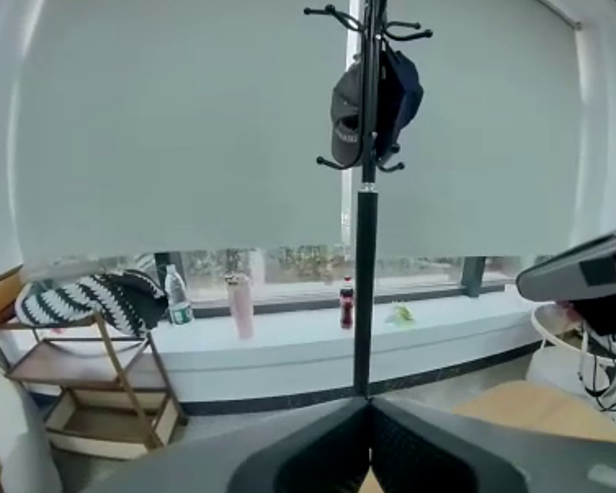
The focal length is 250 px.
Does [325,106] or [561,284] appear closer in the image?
[561,284]

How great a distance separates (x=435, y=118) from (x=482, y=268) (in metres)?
0.902

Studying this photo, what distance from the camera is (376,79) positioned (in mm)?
498

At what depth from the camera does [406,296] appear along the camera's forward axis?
4.175ft

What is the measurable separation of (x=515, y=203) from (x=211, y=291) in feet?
5.862

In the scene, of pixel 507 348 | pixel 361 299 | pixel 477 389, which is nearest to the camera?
pixel 361 299

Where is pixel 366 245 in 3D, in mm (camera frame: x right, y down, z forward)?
(140, -4, 586)

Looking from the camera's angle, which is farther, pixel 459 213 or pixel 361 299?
pixel 459 213

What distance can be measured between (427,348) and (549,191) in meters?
1.331

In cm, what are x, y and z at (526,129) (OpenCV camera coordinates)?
(121.3, -75.2, 103.3)

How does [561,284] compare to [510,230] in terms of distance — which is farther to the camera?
[510,230]

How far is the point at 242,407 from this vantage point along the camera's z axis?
1035 mm

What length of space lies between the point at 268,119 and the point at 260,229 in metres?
0.450

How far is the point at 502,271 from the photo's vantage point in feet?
4.540

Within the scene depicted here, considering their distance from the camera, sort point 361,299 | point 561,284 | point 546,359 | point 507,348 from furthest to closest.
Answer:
point 507,348 > point 546,359 > point 361,299 > point 561,284

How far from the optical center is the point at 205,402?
101.6cm

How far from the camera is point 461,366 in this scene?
3.594 feet

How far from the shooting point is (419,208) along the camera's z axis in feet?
3.571

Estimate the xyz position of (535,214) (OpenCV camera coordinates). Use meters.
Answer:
(1.391, -0.256, 1.136)

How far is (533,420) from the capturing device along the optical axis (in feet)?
1.142

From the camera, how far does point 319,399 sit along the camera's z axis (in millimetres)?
1054

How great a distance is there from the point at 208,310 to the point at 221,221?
0.473 meters

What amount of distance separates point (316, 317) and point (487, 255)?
3.380 ft
